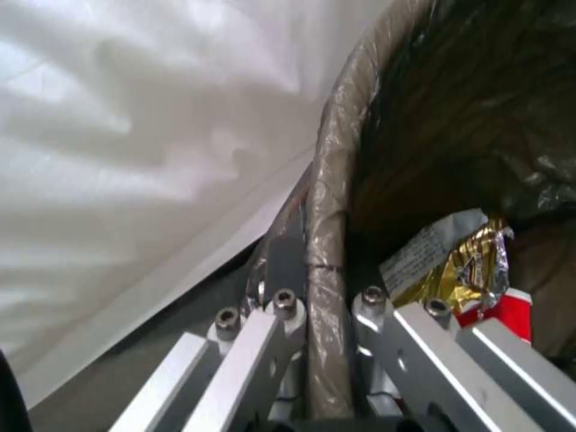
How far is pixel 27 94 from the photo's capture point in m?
0.175

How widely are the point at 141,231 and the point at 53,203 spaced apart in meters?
0.061

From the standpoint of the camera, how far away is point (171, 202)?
0.244 metres

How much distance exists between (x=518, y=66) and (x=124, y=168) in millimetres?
263

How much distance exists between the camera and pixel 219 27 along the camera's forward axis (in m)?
0.204

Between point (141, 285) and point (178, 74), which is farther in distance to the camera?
point (141, 285)

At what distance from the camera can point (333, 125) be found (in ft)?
0.371

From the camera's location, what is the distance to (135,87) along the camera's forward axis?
19.8 cm

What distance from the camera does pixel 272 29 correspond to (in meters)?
0.218

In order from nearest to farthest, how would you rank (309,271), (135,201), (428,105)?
(309,271) → (428,105) → (135,201)

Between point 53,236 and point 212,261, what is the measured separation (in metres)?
0.119

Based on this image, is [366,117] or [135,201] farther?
[135,201]

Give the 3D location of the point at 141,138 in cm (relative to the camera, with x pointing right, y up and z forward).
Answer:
(-10.5, 4.3, 21.2)

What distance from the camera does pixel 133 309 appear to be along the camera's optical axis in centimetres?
27.3

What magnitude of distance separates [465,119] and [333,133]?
0.123 metres

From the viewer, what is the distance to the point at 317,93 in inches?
9.96

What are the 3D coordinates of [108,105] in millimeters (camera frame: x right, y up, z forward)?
(-119, 56, 196)
